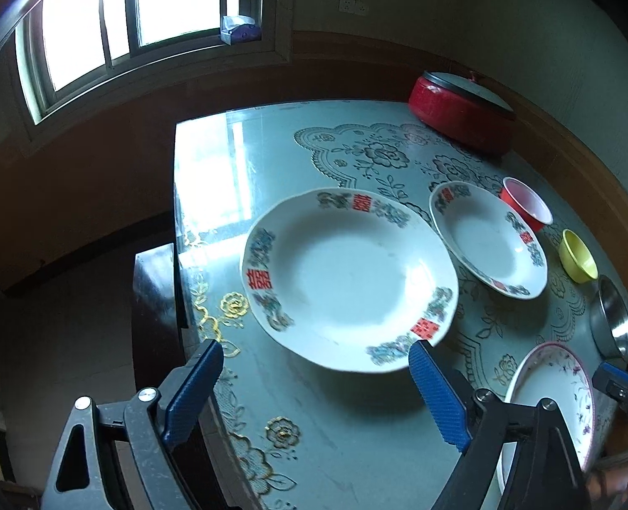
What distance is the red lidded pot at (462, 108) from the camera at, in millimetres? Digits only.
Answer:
455
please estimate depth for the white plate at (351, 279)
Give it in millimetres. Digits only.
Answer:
247
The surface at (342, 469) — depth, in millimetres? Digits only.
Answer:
147
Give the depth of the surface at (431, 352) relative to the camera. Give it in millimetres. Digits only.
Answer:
86
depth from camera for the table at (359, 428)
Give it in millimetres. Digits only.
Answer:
170
